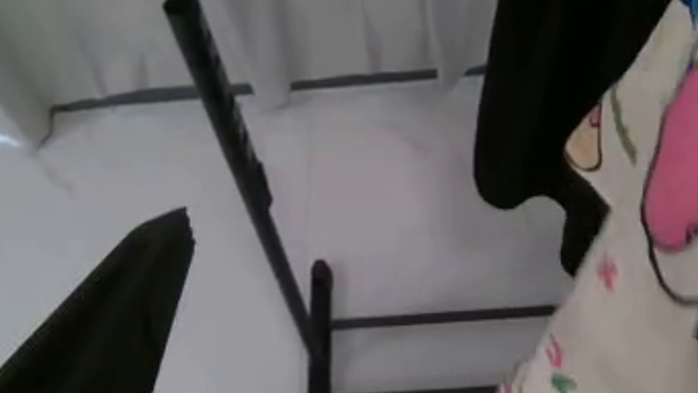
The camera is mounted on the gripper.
the surface at <432, 39> distance from viewpoint: 1.45 m.
the surface at <70, 267> camera distance: 1.35 m.
the surface at <13, 25>–the surface at <48, 105> distance: 0.20 m.
camera depth of the surface at <391, 156>: 1.43 m.
the surface at <13, 25> camera range: 1.45 m.
the surface at <391, 156> to the surface at <301, 60> dist: 0.31 m.
distance camera to the surface at <48, 105>: 1.59 m.
